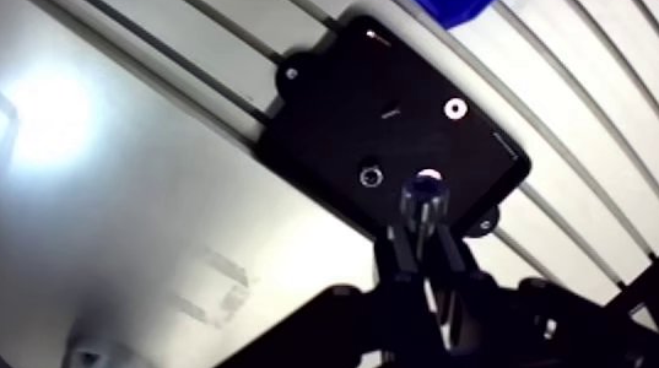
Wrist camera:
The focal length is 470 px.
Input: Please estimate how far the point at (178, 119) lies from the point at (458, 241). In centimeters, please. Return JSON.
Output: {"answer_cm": 29.7}
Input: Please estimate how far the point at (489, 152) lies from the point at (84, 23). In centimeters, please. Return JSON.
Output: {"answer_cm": 37.9}
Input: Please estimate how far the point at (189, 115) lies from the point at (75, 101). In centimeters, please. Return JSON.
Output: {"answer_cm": 11.7}
